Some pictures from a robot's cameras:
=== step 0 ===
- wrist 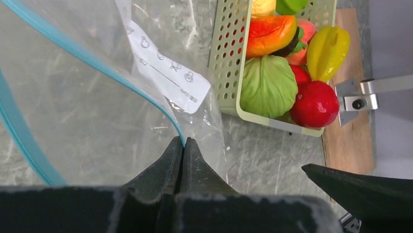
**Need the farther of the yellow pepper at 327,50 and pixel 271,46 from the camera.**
The yellow pepper at 327,50

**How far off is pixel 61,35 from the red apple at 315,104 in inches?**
13.3 in

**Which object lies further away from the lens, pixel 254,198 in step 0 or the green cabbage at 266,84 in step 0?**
The green cabbage at 266,84 in step 0

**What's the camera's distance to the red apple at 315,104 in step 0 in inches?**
15.0 in

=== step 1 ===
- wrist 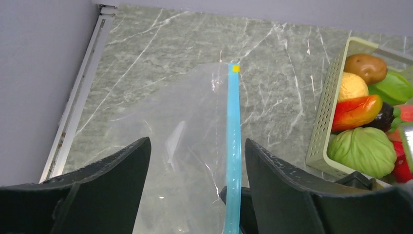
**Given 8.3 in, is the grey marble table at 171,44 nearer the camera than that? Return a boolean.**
False

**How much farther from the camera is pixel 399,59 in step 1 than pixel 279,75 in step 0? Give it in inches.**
3.1 in

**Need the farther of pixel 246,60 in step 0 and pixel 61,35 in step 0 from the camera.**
Pixel 246,60 in step 0

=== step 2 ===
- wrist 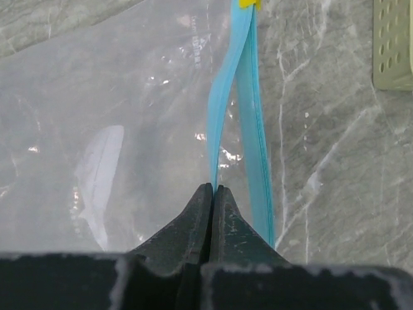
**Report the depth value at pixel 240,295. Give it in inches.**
1.3 in

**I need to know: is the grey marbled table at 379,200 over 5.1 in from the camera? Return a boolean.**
True

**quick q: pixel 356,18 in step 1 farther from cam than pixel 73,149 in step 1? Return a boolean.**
True

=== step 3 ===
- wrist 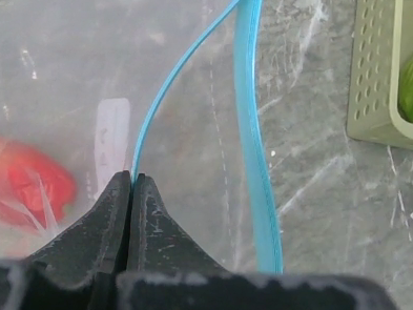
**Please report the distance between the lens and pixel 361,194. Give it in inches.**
15.4 in

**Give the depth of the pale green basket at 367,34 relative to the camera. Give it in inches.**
14.8 in

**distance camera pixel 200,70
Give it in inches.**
15.0 in

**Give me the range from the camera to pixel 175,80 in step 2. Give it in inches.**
12.5 in

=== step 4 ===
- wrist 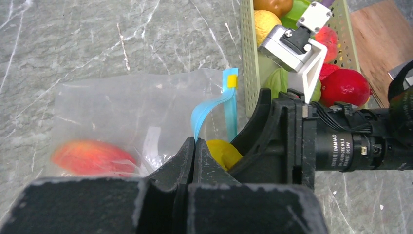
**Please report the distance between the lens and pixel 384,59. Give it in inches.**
19.7 in

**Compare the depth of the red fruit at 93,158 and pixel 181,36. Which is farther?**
Pixel 181,36

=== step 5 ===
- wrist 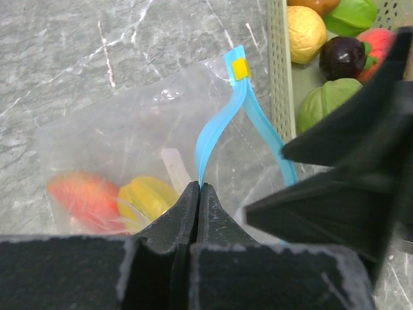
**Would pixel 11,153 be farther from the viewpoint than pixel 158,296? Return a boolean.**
True

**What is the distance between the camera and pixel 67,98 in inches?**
14.8 in

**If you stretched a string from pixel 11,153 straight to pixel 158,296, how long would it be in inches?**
14.9 in

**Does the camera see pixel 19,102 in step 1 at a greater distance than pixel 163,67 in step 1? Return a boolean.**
False

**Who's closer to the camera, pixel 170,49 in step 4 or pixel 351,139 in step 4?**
Pixel 351,139 in step 4

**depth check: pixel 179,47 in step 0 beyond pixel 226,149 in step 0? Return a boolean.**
False

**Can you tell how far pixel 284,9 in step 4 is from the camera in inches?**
16.4 in

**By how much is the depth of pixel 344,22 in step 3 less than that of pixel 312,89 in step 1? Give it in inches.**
3.0 in

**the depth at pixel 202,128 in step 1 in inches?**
17.2 in

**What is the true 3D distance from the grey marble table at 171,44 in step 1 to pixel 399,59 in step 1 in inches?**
19.7 in

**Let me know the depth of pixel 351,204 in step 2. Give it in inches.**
12.3 in

